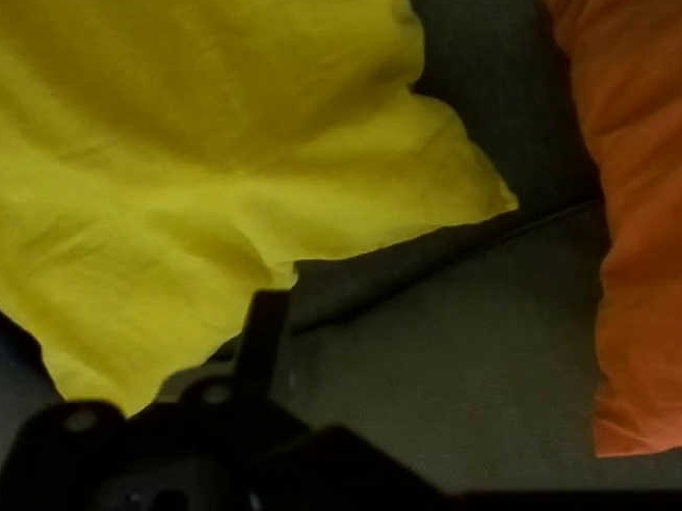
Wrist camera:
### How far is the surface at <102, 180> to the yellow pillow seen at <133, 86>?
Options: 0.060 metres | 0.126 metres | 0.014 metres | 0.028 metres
0.060 metres

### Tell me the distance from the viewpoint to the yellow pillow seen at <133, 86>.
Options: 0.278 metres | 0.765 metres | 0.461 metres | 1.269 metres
0.461 metres

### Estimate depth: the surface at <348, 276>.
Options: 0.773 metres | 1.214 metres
0.773 metres

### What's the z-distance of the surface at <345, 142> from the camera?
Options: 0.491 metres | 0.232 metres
0.491 metres

